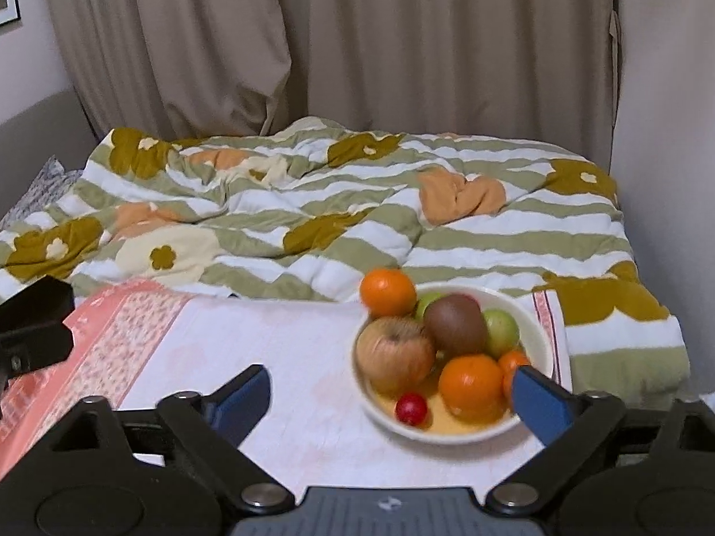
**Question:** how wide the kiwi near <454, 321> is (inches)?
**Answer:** Approximately 2.0in.

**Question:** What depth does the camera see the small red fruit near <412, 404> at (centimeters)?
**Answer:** I'd estimate 36.1cm.

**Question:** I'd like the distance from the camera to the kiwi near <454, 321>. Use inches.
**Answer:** 14.7in.

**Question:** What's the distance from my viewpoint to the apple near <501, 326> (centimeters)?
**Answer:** Its depth is about 39.4cm.

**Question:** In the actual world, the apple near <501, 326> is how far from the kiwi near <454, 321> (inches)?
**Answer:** I'd say 2.1in.

